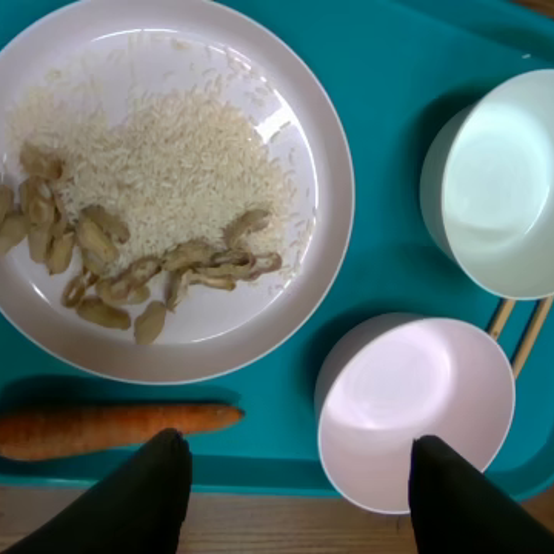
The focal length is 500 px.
Query: Looking at the picture, would you say the white plate at 193,40 is left or right of the carrot?
Result: right
Query: To be placed on the white plate at 193,40, does the carrot have to go down or up in the frame?
Result: up
